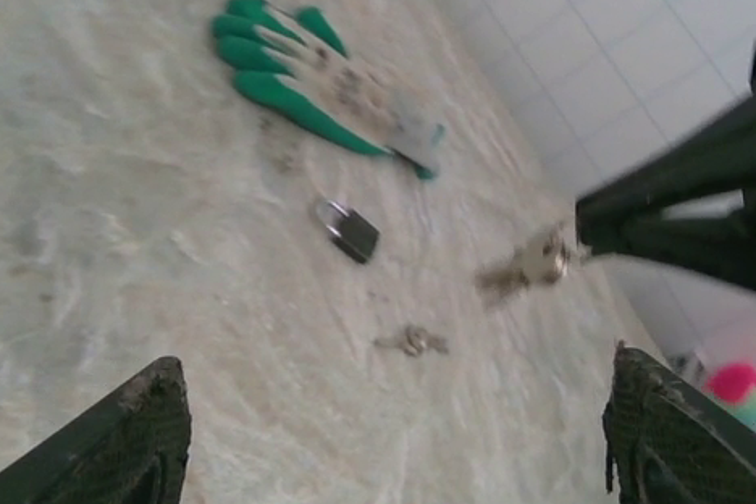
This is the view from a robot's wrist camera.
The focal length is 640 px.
If you set aside whichever of the green-and-white glove and the key near [532, 264] is farther from the camera, is the green-and-white glove what remains?
Answer: no
Scanning the photo from top to bottom, which of the green-and-white glove or the key near [532, 264] would you reach first?
Answer: the green-and-white glove
If the arm swaps the places of the green-and-white glove and the key near [532, 264], which way does the green-and-white glove travel in the image, left or right?
Answer: right
When the green-and-white glove is pulled away from the key near [532, 264], which side of the green-and-white glove goes last, left or right?
Answer: right
If the key near [532, 264] and the green-and-white glove were towed in a line straight toward the camera, would the green-and-white glove be in front?
Answer: no
